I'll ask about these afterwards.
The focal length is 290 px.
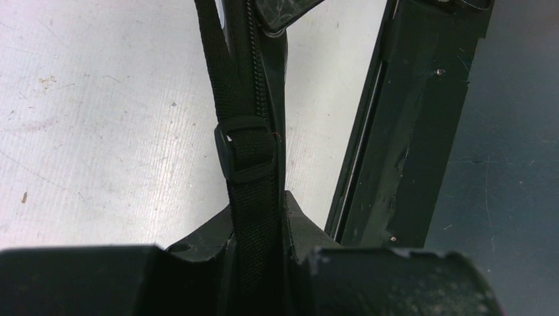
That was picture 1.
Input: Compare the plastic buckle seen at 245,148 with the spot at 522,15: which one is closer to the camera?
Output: The plastic buckle seen at 245,148.
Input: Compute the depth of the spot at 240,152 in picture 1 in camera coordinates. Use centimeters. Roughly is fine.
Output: 8 cm.
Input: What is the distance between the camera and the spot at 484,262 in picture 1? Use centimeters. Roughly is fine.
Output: 45 cm.
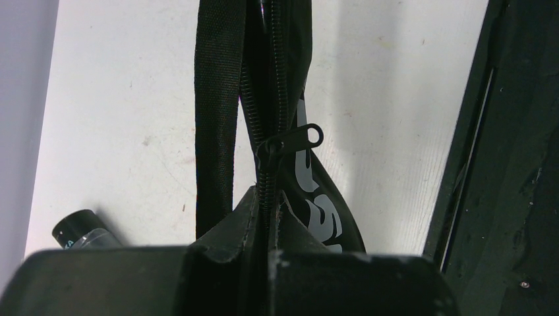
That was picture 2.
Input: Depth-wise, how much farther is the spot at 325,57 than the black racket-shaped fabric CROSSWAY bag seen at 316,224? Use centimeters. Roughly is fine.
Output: 21 cm.
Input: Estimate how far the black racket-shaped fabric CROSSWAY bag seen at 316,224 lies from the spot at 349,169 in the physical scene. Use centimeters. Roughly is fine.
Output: 22 cm.
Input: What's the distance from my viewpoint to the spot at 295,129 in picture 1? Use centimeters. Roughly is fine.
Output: 36 cm.
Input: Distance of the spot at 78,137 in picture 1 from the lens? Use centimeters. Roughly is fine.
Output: 31 cm.
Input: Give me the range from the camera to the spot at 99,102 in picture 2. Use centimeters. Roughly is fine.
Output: 51 cm.
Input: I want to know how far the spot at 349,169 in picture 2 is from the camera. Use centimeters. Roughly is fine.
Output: 37 cm.
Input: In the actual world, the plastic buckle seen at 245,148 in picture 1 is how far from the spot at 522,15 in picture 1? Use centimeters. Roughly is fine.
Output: 55 cm.
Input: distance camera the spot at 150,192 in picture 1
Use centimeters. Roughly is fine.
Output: 33 cm.
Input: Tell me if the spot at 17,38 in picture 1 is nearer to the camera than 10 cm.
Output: No.
